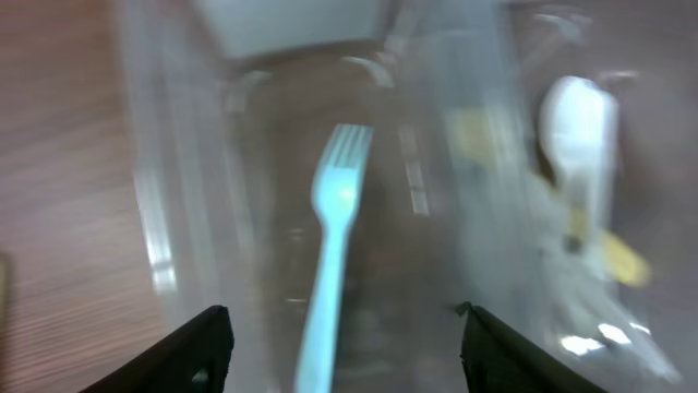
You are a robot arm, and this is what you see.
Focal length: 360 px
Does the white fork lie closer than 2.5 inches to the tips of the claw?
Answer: no
